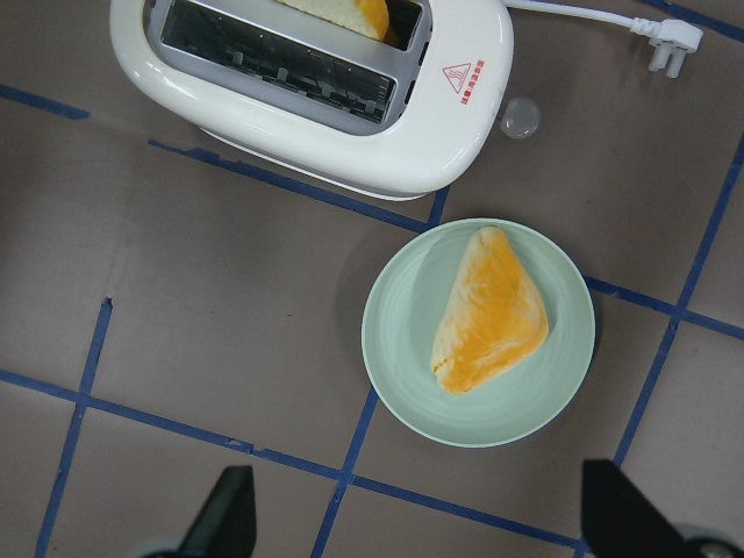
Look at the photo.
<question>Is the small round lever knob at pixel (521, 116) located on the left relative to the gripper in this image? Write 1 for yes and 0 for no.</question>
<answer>0</answer>
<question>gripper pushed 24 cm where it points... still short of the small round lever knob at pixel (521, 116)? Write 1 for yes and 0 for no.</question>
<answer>0</answer>
